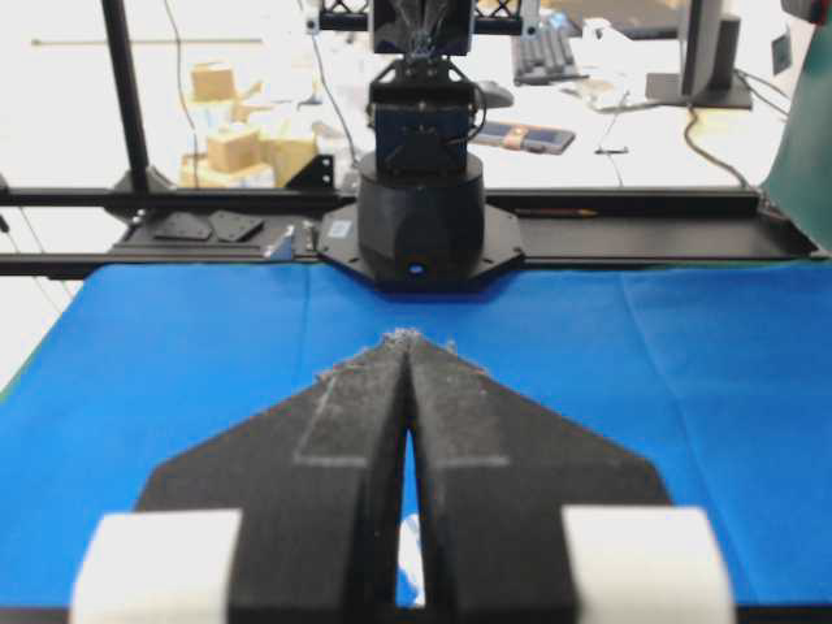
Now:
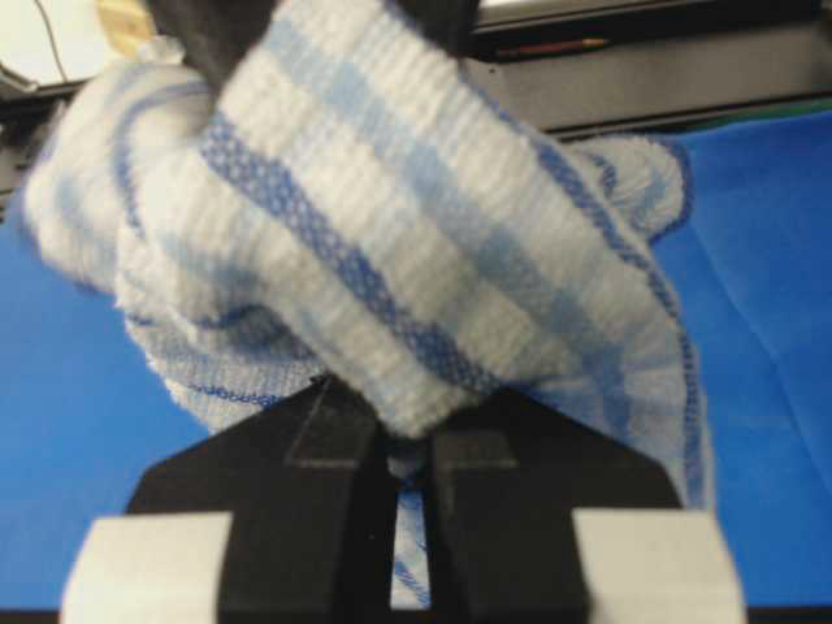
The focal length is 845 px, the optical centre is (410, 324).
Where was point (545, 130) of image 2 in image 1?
[543, 257]
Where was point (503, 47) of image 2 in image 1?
[521, 207]
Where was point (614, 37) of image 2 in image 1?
[601, 211]
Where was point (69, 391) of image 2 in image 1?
[185, 365]
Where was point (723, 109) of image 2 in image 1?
[673, 260]
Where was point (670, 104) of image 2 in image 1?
[636, 254]
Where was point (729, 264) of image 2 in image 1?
[659, 347]
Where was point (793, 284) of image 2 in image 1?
[702, 362]
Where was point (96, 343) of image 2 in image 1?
[206, 341]
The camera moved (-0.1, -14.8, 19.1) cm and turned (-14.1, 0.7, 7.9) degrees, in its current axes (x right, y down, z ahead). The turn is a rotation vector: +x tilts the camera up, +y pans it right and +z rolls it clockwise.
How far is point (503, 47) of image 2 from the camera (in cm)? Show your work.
Same point in image 1: (521, 207)
Lens distortion: small
Corrected for the turn = (521, 207) rotated by (14.1, -0.7, -7.9) degrees = (485, -31)
Shift in y = -31 − 47 = -78 px
Pixels from centre = -31 − 324 = -355 px
Depth = (focal length × move down − pixels from centre × move ahead) / shift = (845 × (-14.8) − (-355) × 19.1) / (-78) = (-12506 − (-6780.5)) / (-78) = -5725.5 / (-78) = 73.4 cm
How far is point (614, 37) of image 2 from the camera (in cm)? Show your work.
Same point in image 1: (601, 211)
Lens distortion: small
Corrected for the turn = (601, 211) rotated by (14.1, -0.7, -7.9) degrees = (570, -38)
Shift in y = -38 − 37 = -75 px
Pixels from centre = -38 − 324 = -362 px
Depth = (focal length × move down − pixels from centre × move ahead) / shift = (845 × (-14.8) − (-362) × 19.1) / (-75) = (-12506 − (-6914.2)) / (-75) = -5591.8 / (-75) = 74.6 cm
